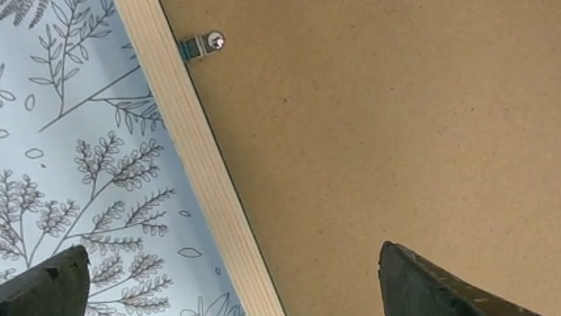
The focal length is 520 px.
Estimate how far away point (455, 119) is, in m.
0.21
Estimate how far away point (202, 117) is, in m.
0.19
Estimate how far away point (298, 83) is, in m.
0.20
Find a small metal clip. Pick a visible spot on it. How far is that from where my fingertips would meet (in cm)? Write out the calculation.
Where the fingertips would meet: pixel (232, 260), depth ≈ 14.9 cm
Small metal clip: pixel (198, 46), depth ≈ 19.4 cm
Forward = object depth - fingertip depth = 19.4 - 14.9 = 4.5 cm
Right of the fingertips ≈ -1.4 cm
Down from the fingertips ≈ -7.5 cm
Straight-line distance = √(forward² + right² + down²) = √(4.5² + (-1.4)² + (-7.5)²) = 8.9 cm
